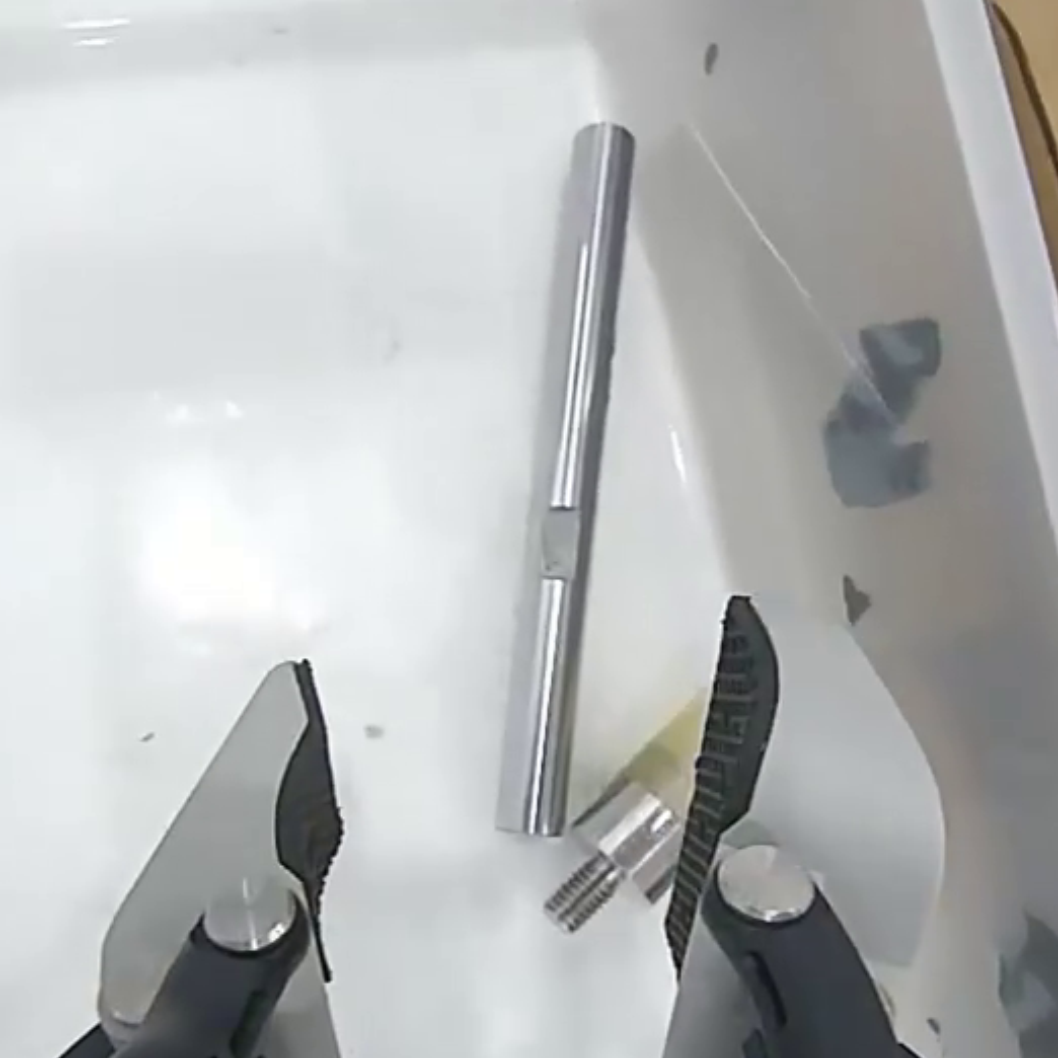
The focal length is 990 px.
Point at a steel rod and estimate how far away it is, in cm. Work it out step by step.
Location: (574, 467)
Opposite edges: (529, 836), (602, 122)
Apparent span = √((602 - 529)² + (836 - 122)²) = 718 px
Real span ≈ 15.5 cm
Distance from the camera = focal length × real span / apparent span = 990 × 15.5 / 718 = 21.4 cm
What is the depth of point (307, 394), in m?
0.20
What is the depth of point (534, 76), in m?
0.21
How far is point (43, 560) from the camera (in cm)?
19.2
